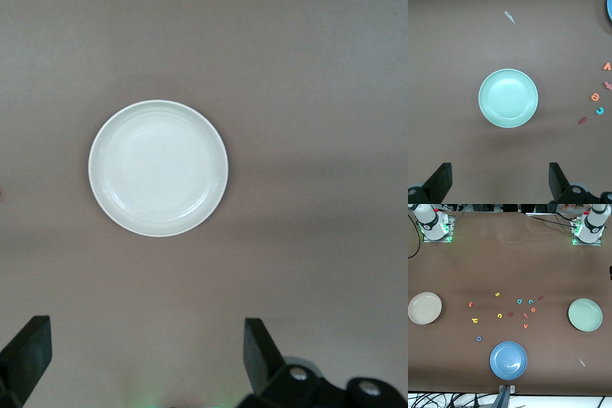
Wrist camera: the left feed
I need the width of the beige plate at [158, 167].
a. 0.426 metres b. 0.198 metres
b. 0.198 metres
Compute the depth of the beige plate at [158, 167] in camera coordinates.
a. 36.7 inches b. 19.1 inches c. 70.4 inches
b. 19.1 inches
